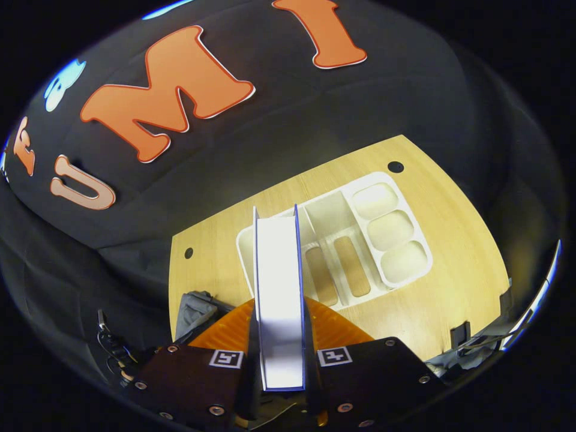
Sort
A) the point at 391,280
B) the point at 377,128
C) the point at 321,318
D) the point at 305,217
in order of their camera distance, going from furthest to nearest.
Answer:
the point at 377,128
the point at 305,217
the point at 391,280
the point at 321,318

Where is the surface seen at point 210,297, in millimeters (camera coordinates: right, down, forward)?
(-263, 317, 571)

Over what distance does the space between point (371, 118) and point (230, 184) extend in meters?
0.530

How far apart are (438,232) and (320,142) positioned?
453mm

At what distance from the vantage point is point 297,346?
4.29 inches

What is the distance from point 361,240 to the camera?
477mm

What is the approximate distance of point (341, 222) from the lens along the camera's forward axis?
0.469 meters

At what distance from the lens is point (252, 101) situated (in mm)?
374

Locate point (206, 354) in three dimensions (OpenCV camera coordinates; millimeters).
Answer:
(-35, 69, 58)

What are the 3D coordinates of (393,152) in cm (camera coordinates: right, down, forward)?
(37.6, -25.7, 58.0)

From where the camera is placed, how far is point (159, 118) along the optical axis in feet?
1.058

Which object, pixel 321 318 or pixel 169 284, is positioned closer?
pixel 321 318

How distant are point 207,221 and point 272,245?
71.9cm

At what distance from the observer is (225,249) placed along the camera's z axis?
0.660 meters

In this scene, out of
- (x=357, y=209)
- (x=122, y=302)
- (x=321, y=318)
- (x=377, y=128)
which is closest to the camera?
(x=321, y=318)

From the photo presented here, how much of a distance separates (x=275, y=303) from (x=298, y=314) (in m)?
0.019

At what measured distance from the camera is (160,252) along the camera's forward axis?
35.04 inches

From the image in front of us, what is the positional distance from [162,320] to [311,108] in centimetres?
140.7

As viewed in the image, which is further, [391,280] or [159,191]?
[159,191]

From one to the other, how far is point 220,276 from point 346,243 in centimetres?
43.3

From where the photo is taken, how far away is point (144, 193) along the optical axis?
52.1 centimetres

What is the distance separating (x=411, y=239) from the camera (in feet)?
0.951

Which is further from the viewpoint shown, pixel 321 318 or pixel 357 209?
pixel 357 209
